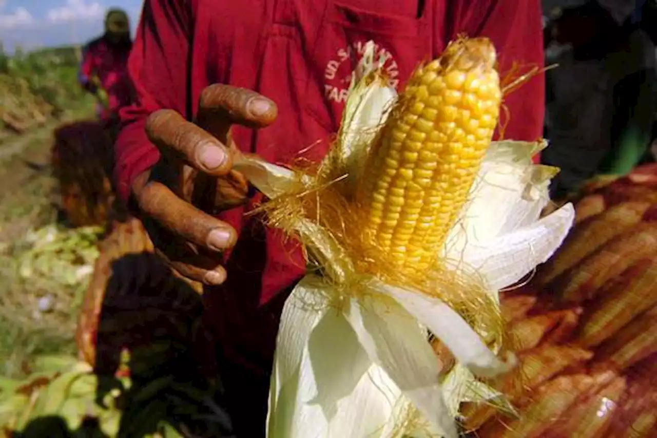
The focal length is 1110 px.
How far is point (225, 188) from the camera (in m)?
0.738
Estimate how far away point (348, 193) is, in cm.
70.9
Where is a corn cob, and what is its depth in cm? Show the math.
Position in the image: (431, 152)
Endpoints: (389, 255), (478, 38)
Size in the image = √((478 − 389)² + (255 − 38)²) = 235 px
True size ≈ 14.0 cm
Distance = focal length × true size ÷ size in the image = 1110 × 14.0 ÷ 235 = 66.1 cm
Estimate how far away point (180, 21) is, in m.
0.790
